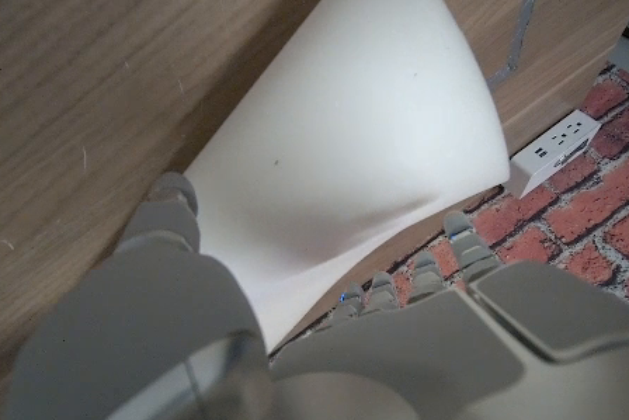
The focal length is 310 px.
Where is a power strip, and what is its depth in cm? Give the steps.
Position in the image: (558, 138)
Edges: (539, 138), (561, 167)
Size in the image = √((561 - 539)² + (167 - 138)²) = 36 px
Actual size ≈ 5.8 cm
Distance from the camera = focal length · actual size / size in the image = 310 · 5.8 / 36 = 49.9 cm
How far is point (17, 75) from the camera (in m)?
0.143
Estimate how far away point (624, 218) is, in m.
0.511
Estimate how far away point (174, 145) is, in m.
0.205
